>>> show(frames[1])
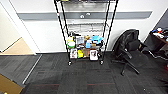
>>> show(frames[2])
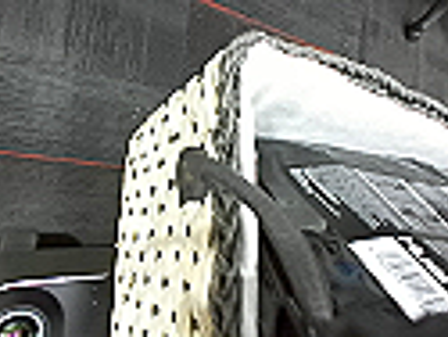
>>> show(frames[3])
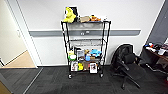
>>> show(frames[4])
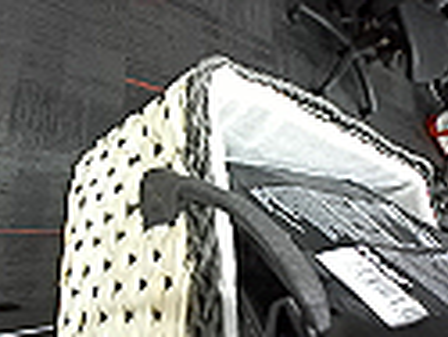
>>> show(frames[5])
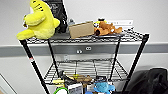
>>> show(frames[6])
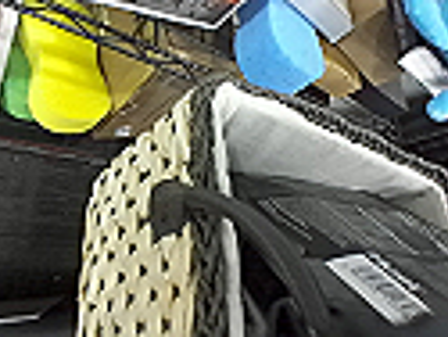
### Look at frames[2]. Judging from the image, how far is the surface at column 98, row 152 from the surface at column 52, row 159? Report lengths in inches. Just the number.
3.5

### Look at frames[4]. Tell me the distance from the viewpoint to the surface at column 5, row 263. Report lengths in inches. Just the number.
27.1

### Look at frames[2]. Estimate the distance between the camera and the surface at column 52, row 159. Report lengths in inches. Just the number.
25.8

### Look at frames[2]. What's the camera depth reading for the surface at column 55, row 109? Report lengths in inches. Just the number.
26.0

